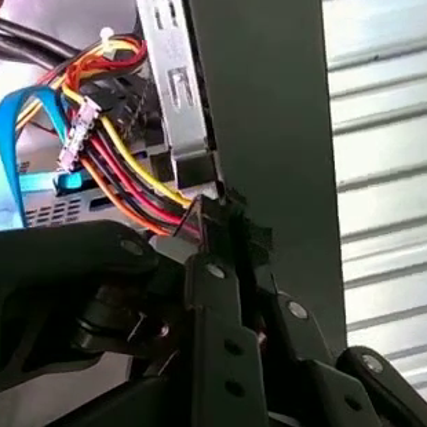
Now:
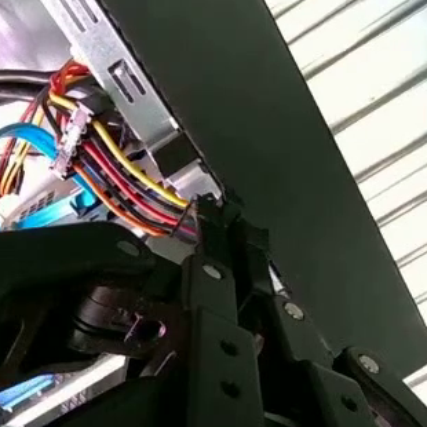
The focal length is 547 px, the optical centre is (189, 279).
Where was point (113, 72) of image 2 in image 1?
[172, 76]
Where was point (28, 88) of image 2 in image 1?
[48, 56]
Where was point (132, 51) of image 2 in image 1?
[199, 65]
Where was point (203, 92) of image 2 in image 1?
[244, 124]
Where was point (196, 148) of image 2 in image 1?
[218, 170]
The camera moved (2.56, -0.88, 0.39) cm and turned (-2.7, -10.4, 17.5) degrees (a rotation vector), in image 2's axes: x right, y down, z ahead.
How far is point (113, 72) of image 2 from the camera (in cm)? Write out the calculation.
Same point in image 1: (172, 76)
Lens distortion: small
Corrected for the turn = (172, 76) rotated by (2.7, 10.4, -17.5) degrees = (205, 46)
Disparity in x = 205 - 113 = 92 px
Pixels from centre = 205 - 189 = 16 px
Depth = (focal length × move right - pixels from centre × move ahead) / disparity = (547 × 2.56 - 16 × 0.39) / 92 = (1400.32 - 6.24) / 92 = 1394.08 / 92 = 15.2 cm
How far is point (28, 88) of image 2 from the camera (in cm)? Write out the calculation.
Same point in image 1: (48, 56)
Lens distortion: small
Corrected for the turn = (48, 56) rotated by (2.7, 10.4, -17.5) degrees = (85, 73)
Disparity in x = 85 - 28 = 57 px
Pixels from centre = 85 - 189 = -104 px
Depth = (focal length × move right - pixels from centre × move ahead) / disparity = (547 × 2.56 - (-104) × 0.39) / 57 = (1400.32 - (-40.56)) / 57 = 1440.88 / 57 = 25.3 cm
